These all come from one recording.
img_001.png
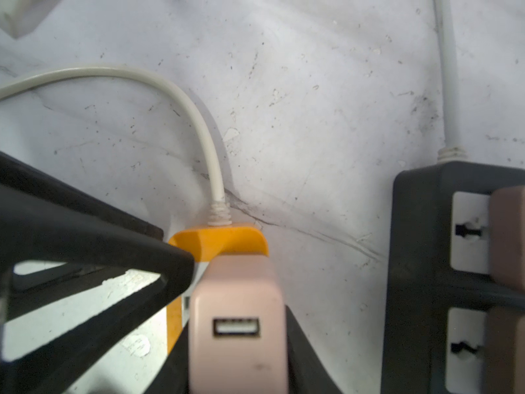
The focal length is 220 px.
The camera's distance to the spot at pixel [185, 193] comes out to 133 mm.
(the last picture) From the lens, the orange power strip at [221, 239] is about 103 mm away.
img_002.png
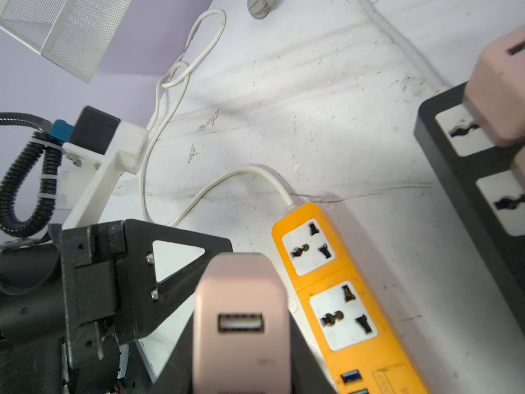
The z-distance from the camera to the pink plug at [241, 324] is 59 mm.
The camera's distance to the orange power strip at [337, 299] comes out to 170 mm.
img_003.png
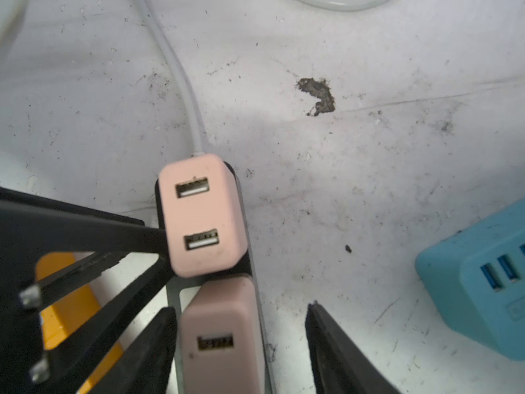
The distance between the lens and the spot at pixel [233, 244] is 78 mm.
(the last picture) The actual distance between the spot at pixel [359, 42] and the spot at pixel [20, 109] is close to 273 mm.
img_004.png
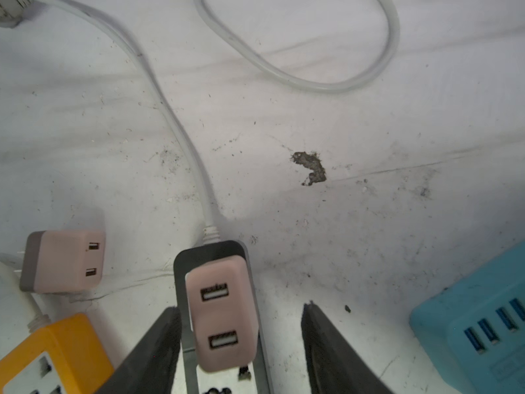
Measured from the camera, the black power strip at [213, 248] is 146 mm away.
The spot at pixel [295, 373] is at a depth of 162 mm.
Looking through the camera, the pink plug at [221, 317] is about 96 mm away.
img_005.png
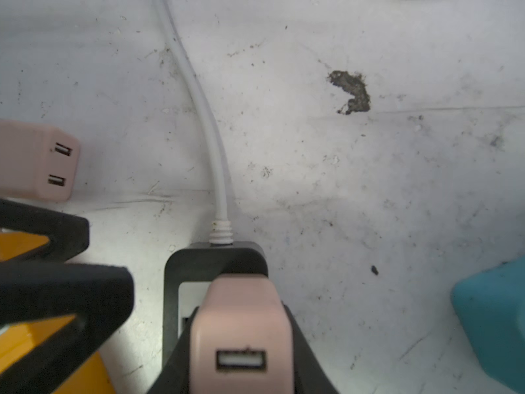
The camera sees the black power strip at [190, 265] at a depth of 101 mm.
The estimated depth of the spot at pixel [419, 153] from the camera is 146 mm.
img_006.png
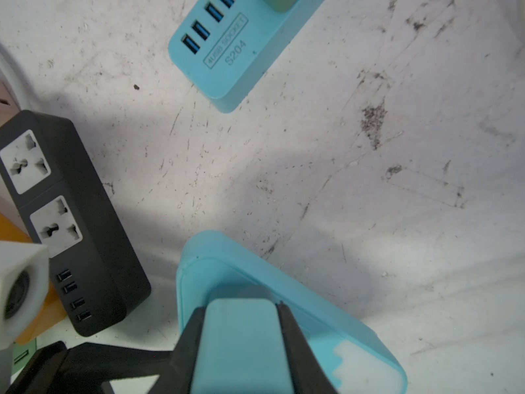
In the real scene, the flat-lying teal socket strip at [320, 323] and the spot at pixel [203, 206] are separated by 108 mm, point to point.
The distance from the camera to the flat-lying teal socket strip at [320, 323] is 108 mm.
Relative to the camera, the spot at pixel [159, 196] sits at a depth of 172 mm.
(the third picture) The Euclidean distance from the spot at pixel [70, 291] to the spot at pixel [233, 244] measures 103 mm.
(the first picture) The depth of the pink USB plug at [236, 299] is 58 mm.
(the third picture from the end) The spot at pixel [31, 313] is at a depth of 151 mm.
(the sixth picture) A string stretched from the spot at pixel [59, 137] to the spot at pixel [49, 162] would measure 22 mm.
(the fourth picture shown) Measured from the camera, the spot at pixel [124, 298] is 167 mm away.
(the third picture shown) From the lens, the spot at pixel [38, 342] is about 59 mm away.
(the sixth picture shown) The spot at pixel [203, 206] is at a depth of 171 mm.
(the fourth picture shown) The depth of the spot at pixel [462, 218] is 186 mm.
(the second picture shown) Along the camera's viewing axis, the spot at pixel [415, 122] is 206 mm out.
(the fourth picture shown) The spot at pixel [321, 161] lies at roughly 192 mm from the camera.
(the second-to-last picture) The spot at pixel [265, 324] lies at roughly 56 mm from the camera.
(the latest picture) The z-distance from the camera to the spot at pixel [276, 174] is 166 mm.
